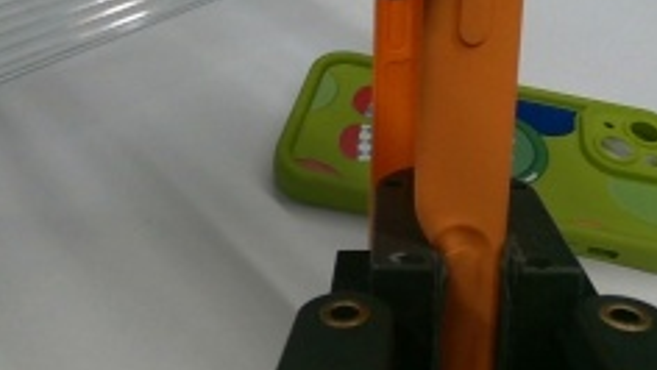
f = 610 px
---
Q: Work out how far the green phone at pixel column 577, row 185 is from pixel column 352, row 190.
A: The distance is about 0.081m.
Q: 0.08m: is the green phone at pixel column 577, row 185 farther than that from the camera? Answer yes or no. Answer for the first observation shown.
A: Yes
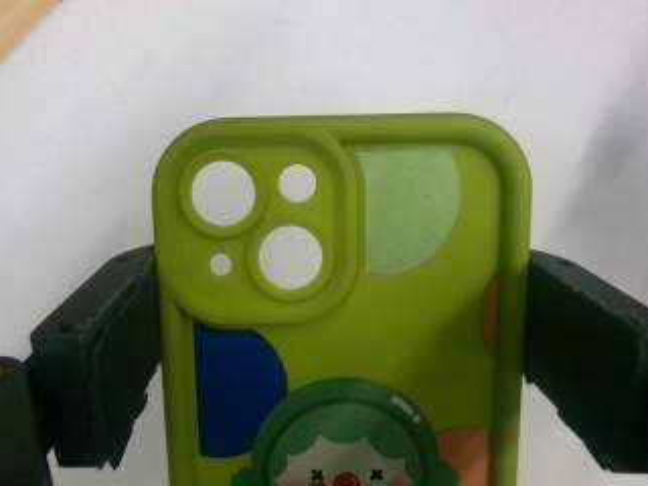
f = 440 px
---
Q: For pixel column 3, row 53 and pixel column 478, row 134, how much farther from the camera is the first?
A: The gap is 0.172m.
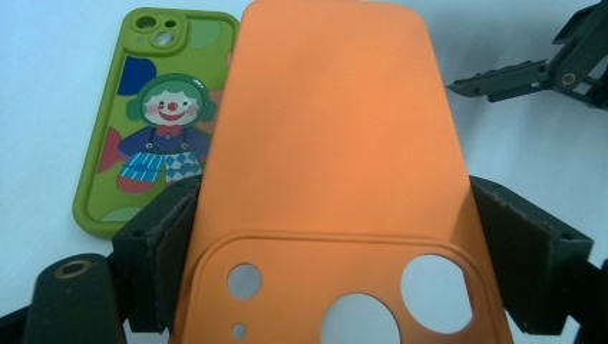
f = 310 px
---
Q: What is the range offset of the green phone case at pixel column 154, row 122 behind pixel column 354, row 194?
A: 0.093m.
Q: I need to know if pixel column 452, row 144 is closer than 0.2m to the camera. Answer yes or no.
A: Yes
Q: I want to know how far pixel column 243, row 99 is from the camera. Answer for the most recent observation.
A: Depth: 0.091m.
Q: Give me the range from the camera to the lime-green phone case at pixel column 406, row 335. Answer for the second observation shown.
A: About 0.082m from the camera.
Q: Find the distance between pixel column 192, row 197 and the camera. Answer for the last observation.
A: 0.078m, roughly.
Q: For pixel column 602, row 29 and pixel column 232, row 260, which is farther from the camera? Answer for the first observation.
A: pixel column 602, row 29
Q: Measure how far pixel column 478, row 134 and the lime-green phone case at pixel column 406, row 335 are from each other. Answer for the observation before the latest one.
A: It's about 0.038m.
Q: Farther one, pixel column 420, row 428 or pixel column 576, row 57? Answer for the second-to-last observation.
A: Pixel column 576, row 57, I'd say.
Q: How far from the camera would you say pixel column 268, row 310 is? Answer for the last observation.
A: It's roughly 0.066m from the lens.
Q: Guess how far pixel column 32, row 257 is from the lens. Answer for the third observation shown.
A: Maybe 0.146m.
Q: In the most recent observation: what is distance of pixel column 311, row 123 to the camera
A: Somewhere near 0.088m.
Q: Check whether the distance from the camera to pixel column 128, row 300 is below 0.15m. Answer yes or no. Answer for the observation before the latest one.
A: Yes
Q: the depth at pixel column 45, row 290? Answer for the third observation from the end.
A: 0.191m, roughly.
